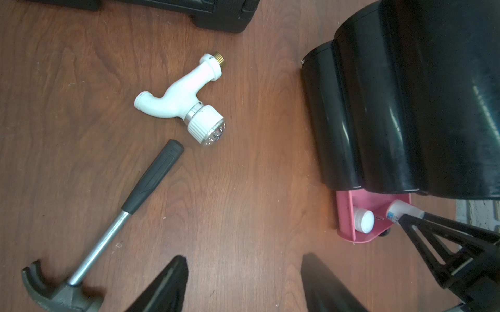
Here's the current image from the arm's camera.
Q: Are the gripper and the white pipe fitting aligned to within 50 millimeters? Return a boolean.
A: false
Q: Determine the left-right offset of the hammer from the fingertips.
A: 148 millimeters to the left
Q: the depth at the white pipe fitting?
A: around 182 millimeters
